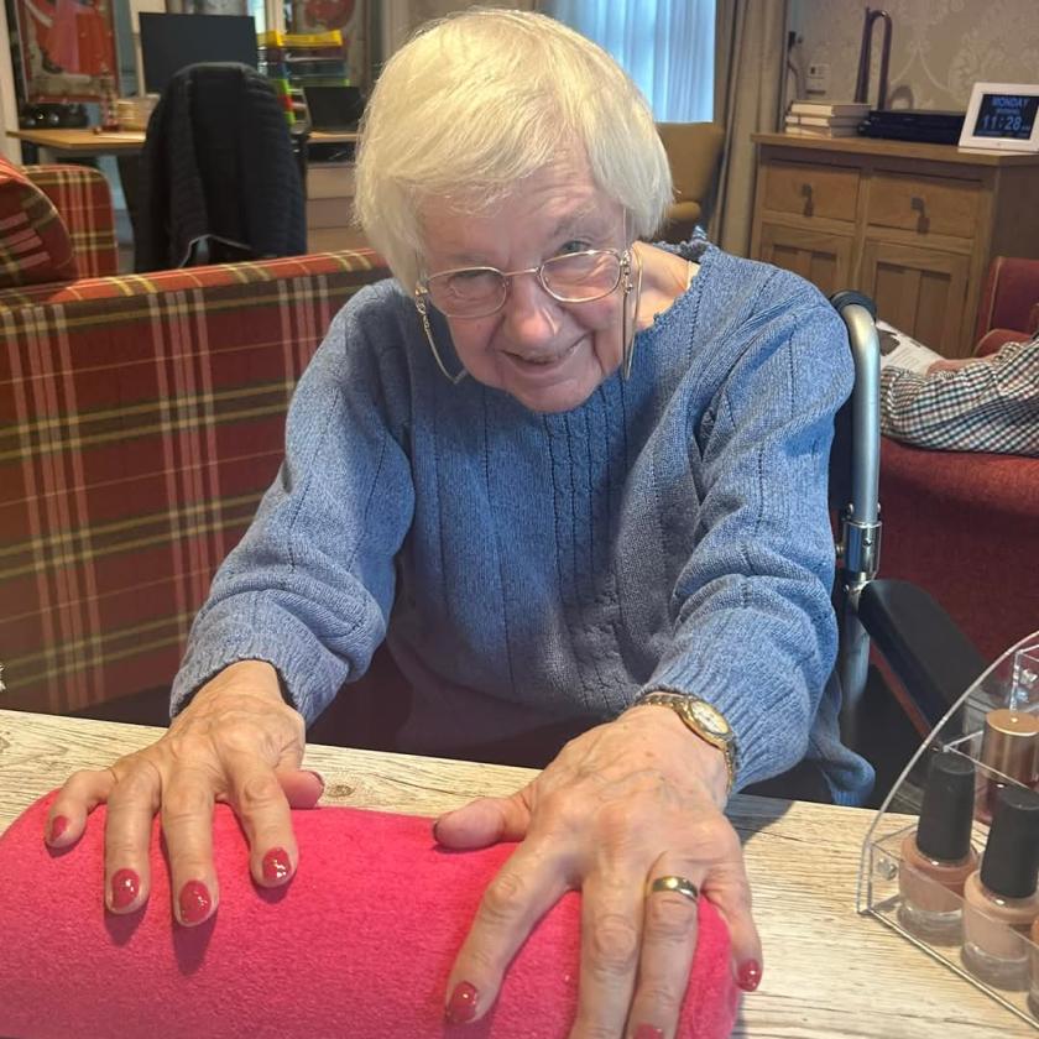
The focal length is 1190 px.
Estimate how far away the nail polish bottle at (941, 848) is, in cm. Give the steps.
Endpoints: (959, 755), (920, 939)
Physical size: about 10.4 cm
Apparent size = sqrt((959 - 920)^2 + (939 - 755)^2) = 188 px
Distance from the camera = focal length * physical size / apparent size = 1190 * 10.4 / 188 = 65.8 cm
